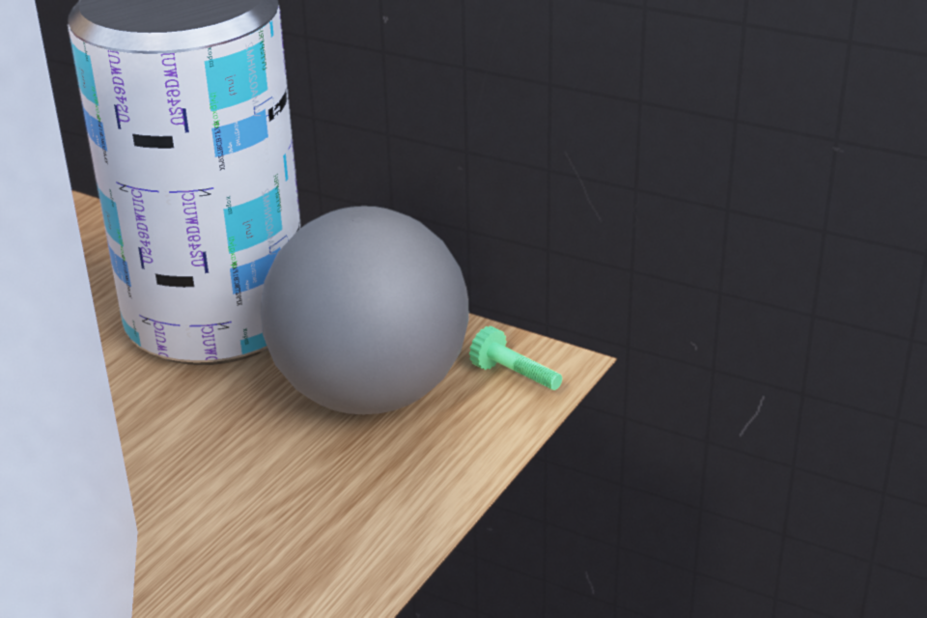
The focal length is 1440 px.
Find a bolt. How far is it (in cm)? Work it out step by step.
Pixel: (496, 351)
Endpoints: (472, 341), (561, 381)
Span in the image = √((561 − 472)² + (381 − 341)²) = 98 px
True span ≈ 3.4 cm
Distance from the camera = focal length × true span / span in the image = 1440 × 3.4 / 98 = 50.0 cm
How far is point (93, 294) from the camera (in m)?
0.54
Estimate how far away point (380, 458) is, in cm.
45.5
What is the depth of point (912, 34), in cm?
53.9
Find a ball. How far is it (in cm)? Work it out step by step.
Pixel: (364, 310)
Endpoints: (261, 310), (467, 310)
Span in the image = 467 − 261 = 206 px
True span ≈ 6.4 cm
Distance from the camera = focal length × true span / span in the image = 1440 × 6.4 / 206 = 44.7 cm
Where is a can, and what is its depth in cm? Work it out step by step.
Pixel: (188, 165)
Endpoints: (97, 187), (293, 168)
Span in the image = √((293 − 97)² + (187 − 168)²) = 197 px
True span ≈ 6.4 cm
Distance from the camera = focal length × true span / span in the image = 1440 × 6.4 / 197 = 46.8 cm
